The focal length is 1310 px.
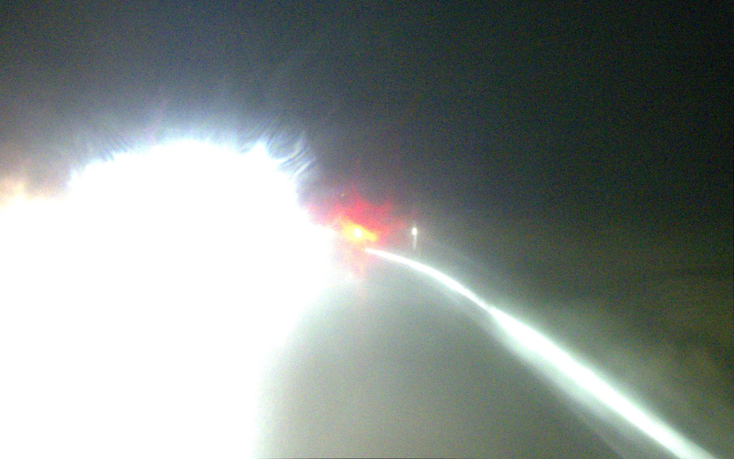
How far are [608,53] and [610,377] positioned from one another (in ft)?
73.4

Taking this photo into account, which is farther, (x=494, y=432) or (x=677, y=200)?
(x=677, y=200)

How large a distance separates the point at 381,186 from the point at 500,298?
6.48 metres

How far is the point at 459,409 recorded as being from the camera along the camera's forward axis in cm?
1021

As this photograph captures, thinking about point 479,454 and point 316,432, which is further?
point 316,432

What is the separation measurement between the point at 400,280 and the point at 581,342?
39.9 feet

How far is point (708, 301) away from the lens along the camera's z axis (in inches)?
659

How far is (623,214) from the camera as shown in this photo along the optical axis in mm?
31814

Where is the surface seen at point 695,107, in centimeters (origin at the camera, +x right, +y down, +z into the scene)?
(722, -253, 2856)

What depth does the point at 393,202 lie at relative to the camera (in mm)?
25264

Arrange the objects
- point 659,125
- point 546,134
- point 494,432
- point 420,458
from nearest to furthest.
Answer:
point 420,458 → point 494,432 → point 659,125 → point 546,134

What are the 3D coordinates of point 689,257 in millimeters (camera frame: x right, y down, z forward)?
(6292, 620, 25338)

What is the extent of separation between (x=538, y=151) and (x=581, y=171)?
4.50m

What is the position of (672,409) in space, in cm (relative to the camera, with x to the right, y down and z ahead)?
(212, 126, 901)

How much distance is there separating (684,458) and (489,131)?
139ft

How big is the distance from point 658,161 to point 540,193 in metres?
13.5

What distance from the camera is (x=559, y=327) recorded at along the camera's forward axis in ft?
46.3

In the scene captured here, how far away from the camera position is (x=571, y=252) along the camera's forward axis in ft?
92.4

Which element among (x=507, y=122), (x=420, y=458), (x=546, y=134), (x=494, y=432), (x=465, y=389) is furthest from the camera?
(x=507, y=122)

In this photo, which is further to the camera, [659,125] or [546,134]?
[546,134]

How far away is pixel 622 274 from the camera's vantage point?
81.8 ft

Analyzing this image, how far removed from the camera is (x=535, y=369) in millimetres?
12531

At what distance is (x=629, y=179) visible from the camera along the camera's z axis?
32.7m
